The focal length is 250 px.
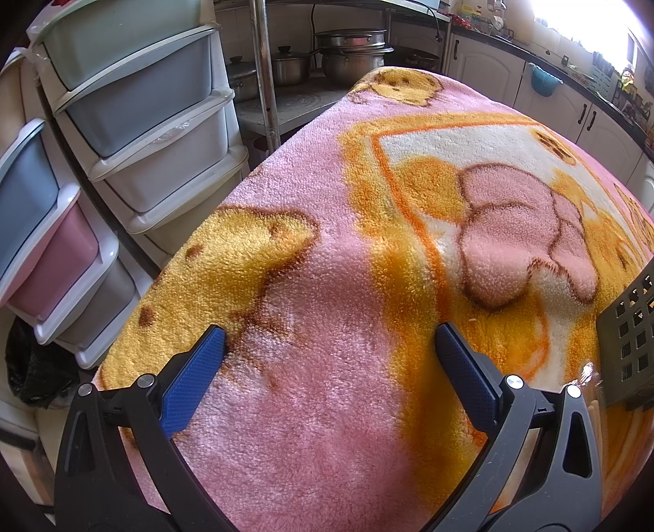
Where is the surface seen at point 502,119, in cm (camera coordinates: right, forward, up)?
(25.7, 25.7, 20.7)

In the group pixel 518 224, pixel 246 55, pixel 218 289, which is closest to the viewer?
pixel 218 289

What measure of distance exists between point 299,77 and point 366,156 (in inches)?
28.31

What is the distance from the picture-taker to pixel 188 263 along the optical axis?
12.5 cm

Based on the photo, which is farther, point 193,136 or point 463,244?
point 193,136

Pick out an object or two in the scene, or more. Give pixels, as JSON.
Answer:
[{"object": "grey perforated basket", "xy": [628, 339]}]

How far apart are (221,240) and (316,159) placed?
0.093m

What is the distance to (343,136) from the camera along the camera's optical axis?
0.649 ft

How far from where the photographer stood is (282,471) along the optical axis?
71 millimetres

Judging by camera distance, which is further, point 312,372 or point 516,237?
point 516,237

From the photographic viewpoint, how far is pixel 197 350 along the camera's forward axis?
0.277 feet

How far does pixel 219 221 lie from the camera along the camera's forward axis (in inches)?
5.64

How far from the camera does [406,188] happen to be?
15.7 cm

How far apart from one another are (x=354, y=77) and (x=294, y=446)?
2.784 feet

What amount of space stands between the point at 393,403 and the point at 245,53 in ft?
3.082

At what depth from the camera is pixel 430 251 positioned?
0.121 meters

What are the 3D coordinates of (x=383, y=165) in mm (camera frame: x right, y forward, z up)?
(42, 171, 69)

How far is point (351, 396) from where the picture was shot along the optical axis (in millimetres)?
89
